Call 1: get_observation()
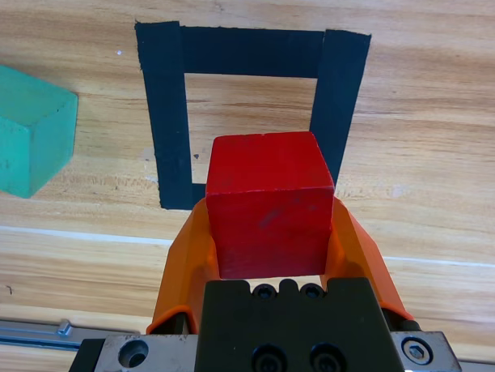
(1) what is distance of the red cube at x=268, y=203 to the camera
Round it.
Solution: Approximately 4 inches.
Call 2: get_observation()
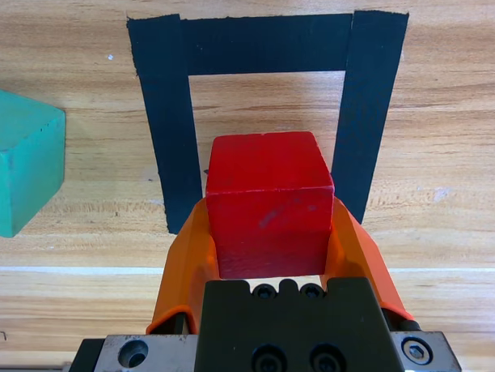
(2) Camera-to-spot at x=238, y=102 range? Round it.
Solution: 5 inches, roughly.
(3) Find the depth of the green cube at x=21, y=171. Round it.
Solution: Somewhere near 4 inches.
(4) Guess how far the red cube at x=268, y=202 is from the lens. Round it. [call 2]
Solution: About 4 inches from the camera.
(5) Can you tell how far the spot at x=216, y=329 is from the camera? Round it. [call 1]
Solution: Around 3 inches.
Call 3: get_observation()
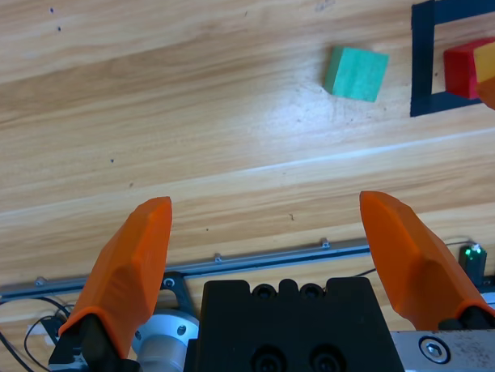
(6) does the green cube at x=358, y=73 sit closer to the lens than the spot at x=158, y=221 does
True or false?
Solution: false
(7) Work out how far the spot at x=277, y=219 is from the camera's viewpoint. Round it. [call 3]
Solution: 15 inches.
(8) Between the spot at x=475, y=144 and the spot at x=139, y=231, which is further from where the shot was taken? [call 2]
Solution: The spot at x=139, y=231 is further.
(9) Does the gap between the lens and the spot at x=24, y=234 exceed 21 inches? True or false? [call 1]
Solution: false
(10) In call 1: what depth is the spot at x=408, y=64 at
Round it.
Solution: Roughly 6 inches from the viewpoint.
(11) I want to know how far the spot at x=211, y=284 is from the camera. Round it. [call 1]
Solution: It's 3 inches away.
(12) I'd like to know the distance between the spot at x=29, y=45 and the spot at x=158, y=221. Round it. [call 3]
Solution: Roughly 12 inches in a straight line.
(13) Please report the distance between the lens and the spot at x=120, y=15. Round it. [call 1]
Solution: Roughly 5 inches from the viewpoint.
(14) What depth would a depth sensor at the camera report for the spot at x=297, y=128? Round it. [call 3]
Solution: That's 13 inches.
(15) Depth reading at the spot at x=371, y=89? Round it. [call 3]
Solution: It's roughly 11 inches from the lens.
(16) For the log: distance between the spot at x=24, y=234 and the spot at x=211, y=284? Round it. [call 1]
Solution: Roughly 8 inches.
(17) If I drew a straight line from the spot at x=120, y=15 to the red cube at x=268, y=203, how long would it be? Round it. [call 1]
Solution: Roughly 4 inches in a straight line.
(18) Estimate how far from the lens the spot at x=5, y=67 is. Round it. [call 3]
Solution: Roughly 13 inches.
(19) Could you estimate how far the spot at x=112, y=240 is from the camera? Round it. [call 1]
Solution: Depth: 8 inches.
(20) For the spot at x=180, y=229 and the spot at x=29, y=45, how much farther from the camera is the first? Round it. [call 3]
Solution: The spot at x=180, y=229 is farther by 3 inches.
